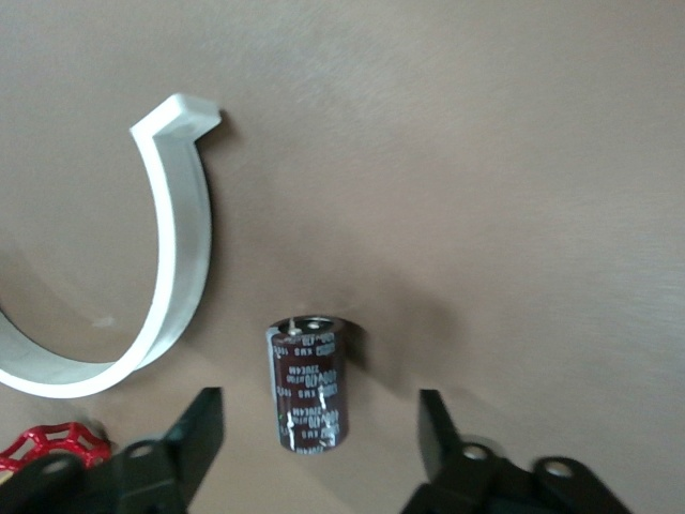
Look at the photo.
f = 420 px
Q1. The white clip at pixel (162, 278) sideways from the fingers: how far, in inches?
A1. left: 2.5 in

